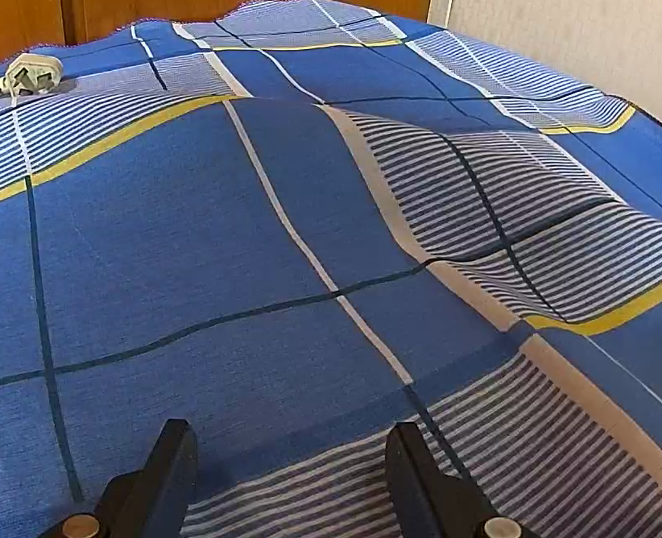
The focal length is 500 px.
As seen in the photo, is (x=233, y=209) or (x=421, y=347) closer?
(x=421, y=347)

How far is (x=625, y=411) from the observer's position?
0.382 feet

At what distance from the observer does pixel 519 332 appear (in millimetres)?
150

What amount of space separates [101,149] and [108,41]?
0.22 meters

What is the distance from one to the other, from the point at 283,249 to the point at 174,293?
44mm

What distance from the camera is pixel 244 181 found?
0.20 metres

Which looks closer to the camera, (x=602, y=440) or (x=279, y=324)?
(x=602, y=440)

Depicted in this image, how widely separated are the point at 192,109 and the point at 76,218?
2.68 inches

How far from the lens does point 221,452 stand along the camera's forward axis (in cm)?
11.8

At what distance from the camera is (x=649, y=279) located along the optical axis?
183mm

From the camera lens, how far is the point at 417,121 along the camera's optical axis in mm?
287

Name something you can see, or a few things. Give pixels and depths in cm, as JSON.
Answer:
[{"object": "plug", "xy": [33, 78], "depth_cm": 25.2}]

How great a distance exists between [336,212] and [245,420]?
0.10 metres

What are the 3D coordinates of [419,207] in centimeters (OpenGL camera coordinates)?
(3.6, 2.5, -19.9)

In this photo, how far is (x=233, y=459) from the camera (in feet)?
0.38

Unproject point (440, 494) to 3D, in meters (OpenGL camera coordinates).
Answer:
(0.021, -0.042, -0.085)

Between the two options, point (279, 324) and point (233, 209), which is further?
point (233, 209)

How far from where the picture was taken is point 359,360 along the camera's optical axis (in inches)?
5.80
